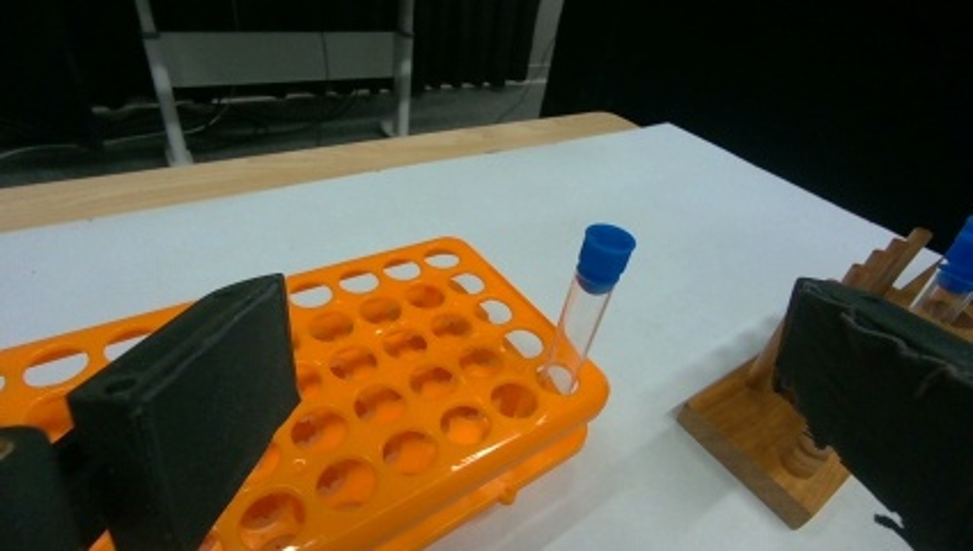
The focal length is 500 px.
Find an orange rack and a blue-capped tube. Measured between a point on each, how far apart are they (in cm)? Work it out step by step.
Orange rack: at (430, 423), depth ≈ 17.6 cm
Blue-capped tube: at (609, 242), depth ≈ 15.8 cm
Gap in the image plane ≈ 8.6 cm
Depth gap = 17.6 − 15.8 = 1.8 cm
Total distance = √(gap in the image plane² + depth gap²) = √(8.6² + 1.8²) = 8.8 cm
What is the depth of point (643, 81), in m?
1.219
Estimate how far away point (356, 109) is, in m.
2.126
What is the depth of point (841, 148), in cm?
86.6
